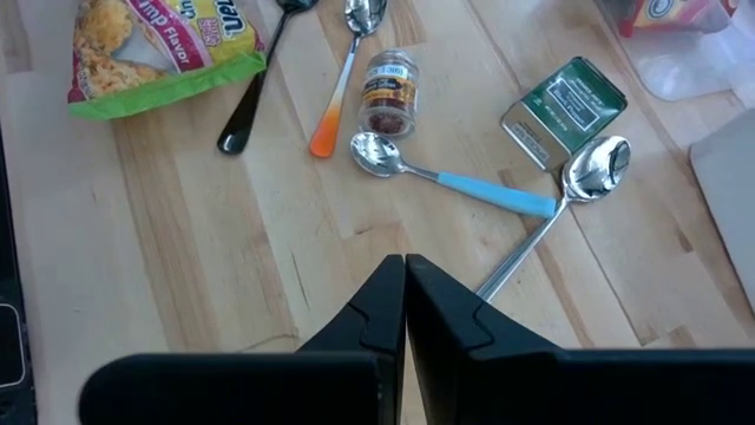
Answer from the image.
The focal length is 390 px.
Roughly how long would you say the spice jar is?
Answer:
Approximately 60 mm.
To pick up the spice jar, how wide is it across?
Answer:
37 mm or so.
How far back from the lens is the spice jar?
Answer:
I'd say 257 mm.
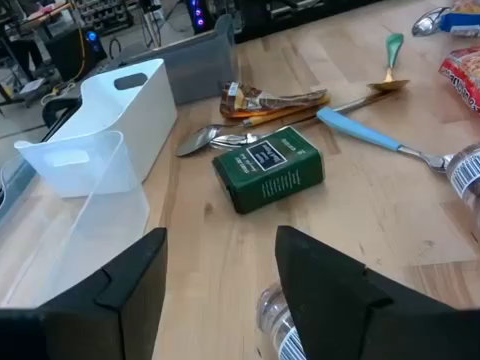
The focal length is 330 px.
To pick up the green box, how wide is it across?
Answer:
82 mm or so.
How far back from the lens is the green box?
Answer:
I'd say 264 mm.
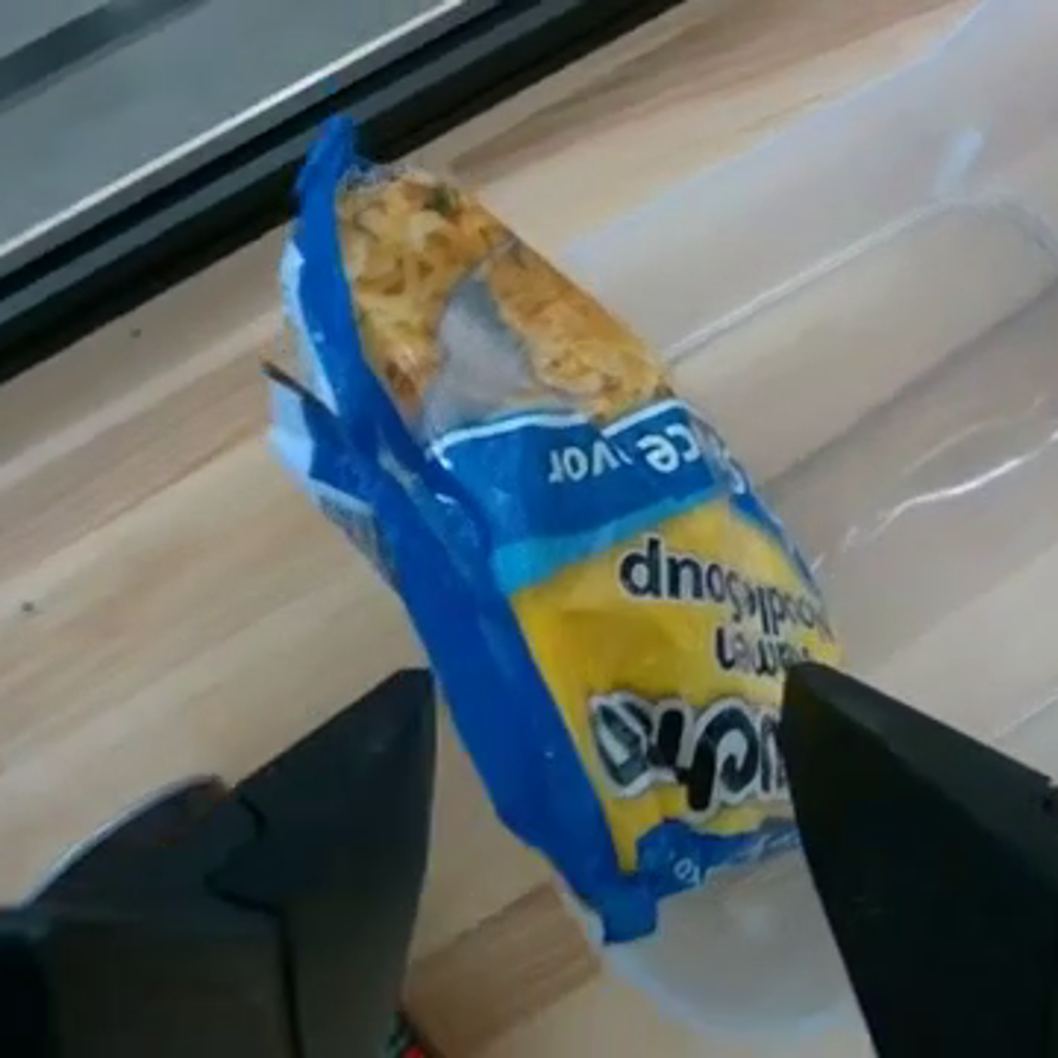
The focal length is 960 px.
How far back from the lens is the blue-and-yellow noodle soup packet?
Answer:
I'd say 124 mm.
